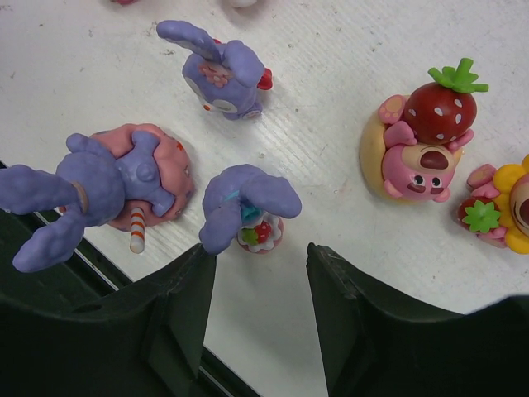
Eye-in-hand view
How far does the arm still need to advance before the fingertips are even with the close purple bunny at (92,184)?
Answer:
Roughly 1.2 cm ahead of the tips.
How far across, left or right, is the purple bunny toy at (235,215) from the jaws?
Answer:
Just about 0.6 cm left.
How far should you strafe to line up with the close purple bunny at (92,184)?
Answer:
Around 7.0 cm left.
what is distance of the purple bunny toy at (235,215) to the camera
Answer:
Somewhere near 11.2 cm.
